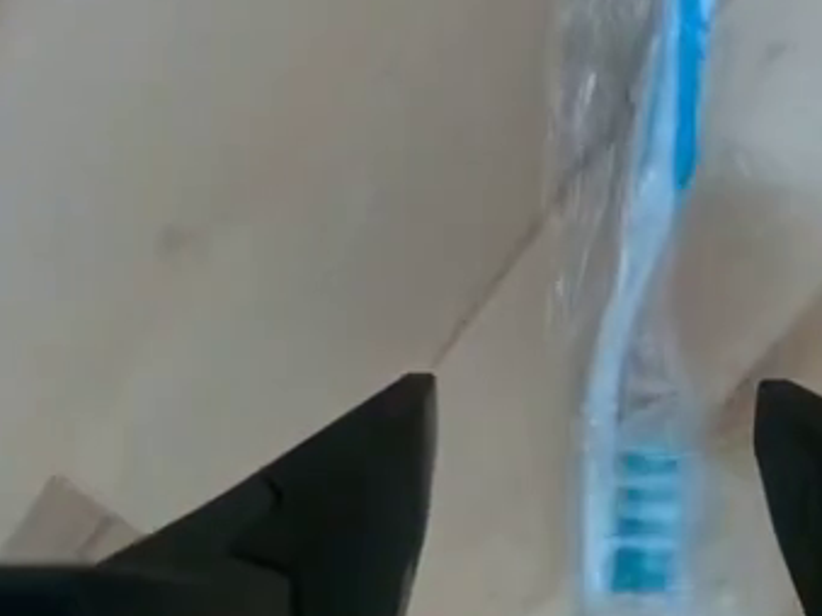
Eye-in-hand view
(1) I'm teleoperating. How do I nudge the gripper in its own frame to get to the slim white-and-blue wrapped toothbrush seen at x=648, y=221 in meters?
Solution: Right: 0.01 m, up: 0.02 m and forward: 0.03 m
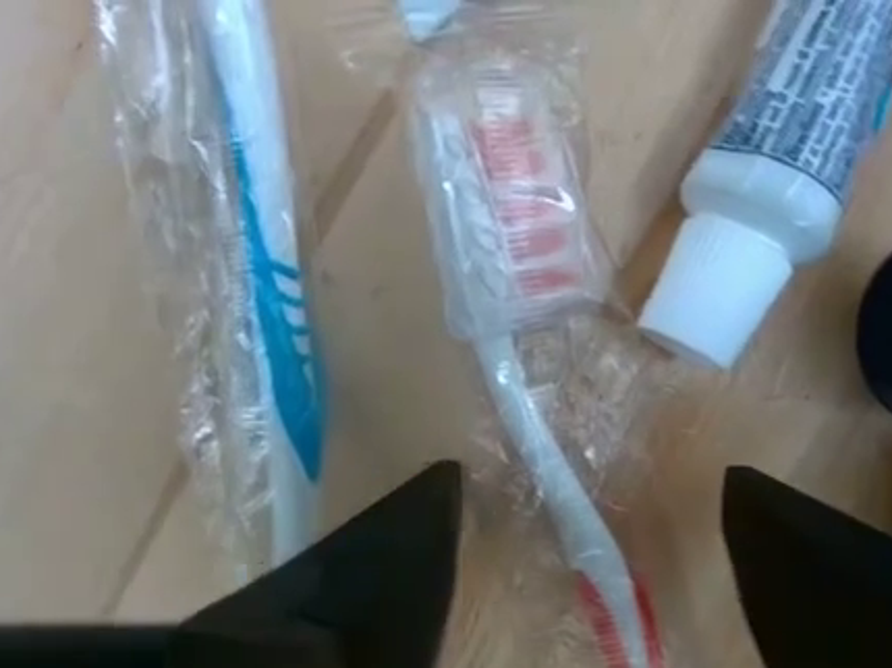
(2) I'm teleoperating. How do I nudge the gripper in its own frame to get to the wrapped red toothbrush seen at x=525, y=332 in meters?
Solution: Left: 0.01 m, up: 0.02 m and forward: 0.01 m
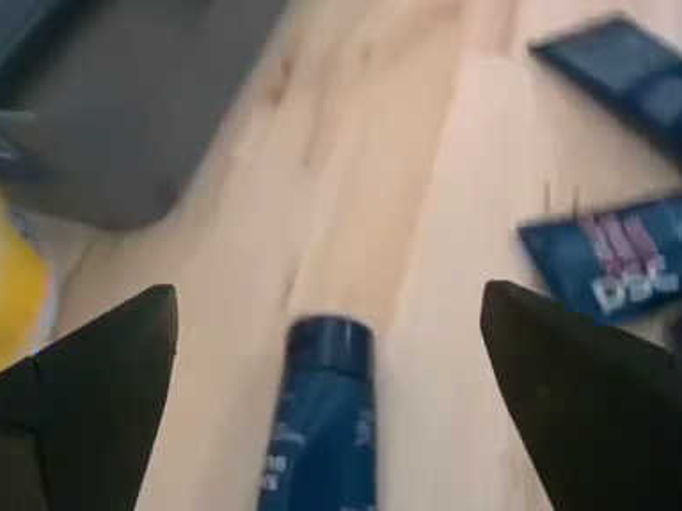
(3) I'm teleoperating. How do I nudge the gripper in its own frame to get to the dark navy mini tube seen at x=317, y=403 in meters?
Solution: Left: 0.00 m, down: 0.05 m and forward: 0.04 m
